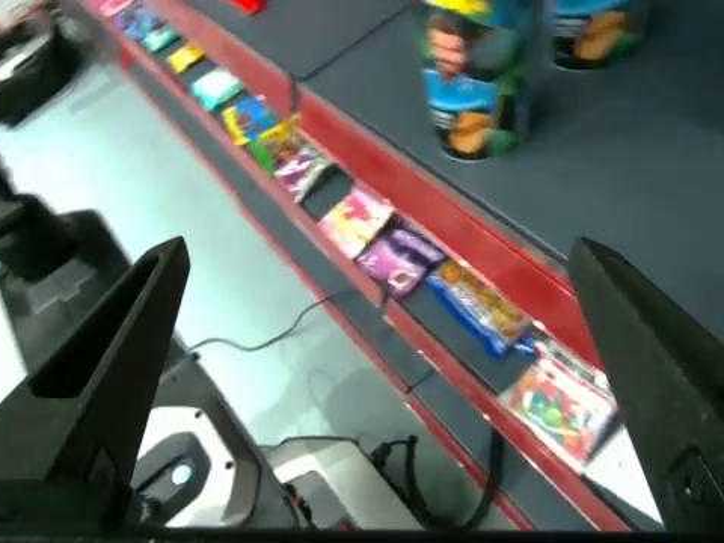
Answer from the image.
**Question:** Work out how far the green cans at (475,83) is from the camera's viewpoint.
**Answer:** 289 millimeters

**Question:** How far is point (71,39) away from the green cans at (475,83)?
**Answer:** 3124 millimeters

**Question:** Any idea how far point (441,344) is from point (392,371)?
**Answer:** 455 millimeters

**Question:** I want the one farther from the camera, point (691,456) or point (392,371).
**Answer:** point (392,371)

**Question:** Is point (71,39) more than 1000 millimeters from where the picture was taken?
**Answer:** yes

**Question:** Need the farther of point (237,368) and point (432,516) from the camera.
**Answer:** point (237,368)

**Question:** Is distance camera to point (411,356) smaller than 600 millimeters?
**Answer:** no

